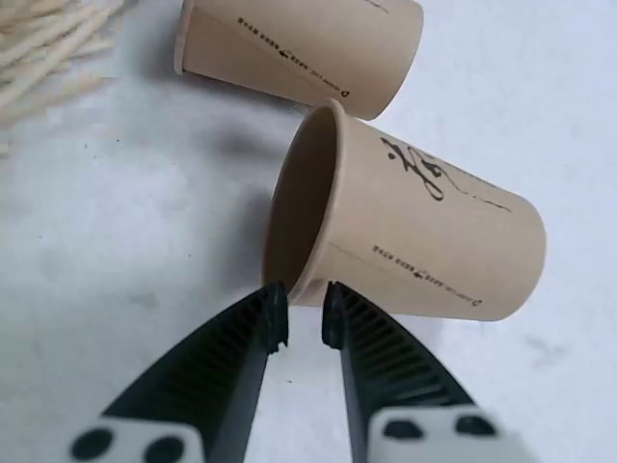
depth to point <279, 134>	202 mm
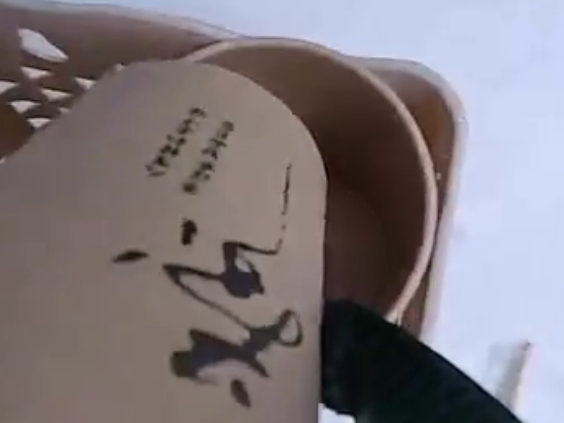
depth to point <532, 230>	307 mm
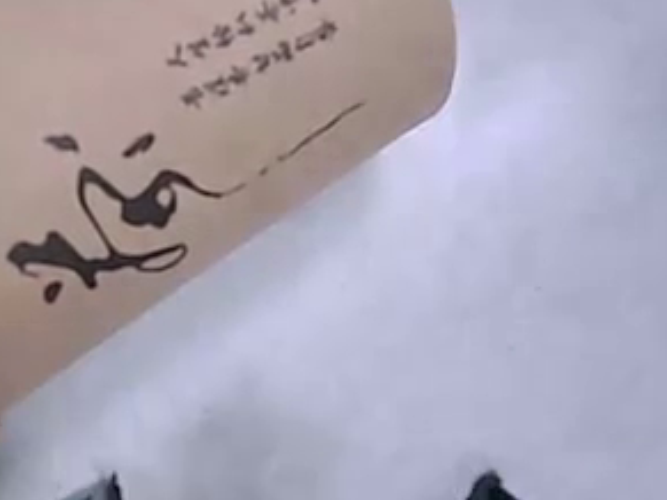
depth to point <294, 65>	135 mm
